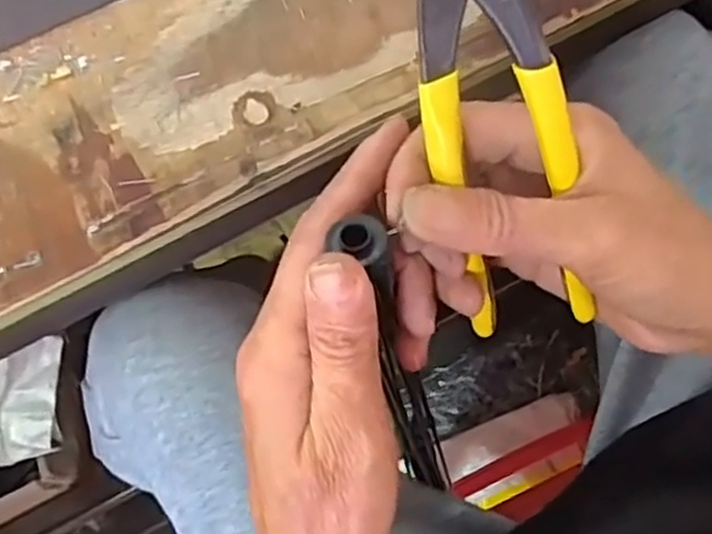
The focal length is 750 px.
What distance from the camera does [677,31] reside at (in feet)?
1.491

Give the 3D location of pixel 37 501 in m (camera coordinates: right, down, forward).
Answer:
(-0.373, 0.278, 0.958)

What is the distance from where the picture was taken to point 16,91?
0.472 m

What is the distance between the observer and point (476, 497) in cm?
103.3

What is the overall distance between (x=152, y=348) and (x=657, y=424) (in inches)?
12.15

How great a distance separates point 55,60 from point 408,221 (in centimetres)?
33.2

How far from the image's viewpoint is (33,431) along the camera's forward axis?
873 millimetres

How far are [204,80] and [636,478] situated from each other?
353mm

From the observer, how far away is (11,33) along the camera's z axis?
1.580ft

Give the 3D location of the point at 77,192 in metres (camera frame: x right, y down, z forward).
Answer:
(-0.155, -0.043, 0.446)

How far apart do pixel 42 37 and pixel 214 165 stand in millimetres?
144

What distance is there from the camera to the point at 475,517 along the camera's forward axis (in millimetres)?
497

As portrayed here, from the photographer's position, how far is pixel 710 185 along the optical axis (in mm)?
439

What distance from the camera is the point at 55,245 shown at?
439 mm

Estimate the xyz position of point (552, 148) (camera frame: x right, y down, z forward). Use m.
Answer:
(0.062, -0.037, 0.228)

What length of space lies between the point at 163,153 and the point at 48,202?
6.9cm

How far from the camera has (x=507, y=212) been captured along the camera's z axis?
0.229m
